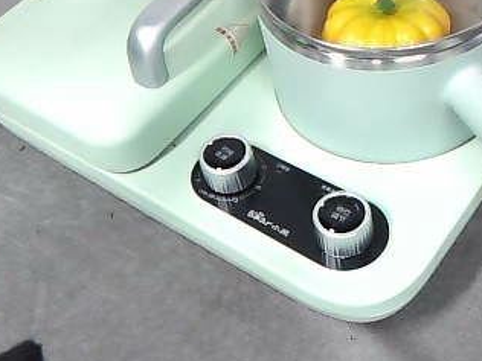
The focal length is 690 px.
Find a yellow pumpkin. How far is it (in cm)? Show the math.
Location: (389, 14)
Edges: (328, 13), (447, 13)
Apparent size = 447 - 328 = 119 px
True size ≈ 7.3 cm
Depth = focal length * true size / apparent size = 690 * 7.3 / 119 = 42.3 cm
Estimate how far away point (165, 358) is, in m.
0.42
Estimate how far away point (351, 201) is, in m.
0.38
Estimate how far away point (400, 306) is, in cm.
37.9
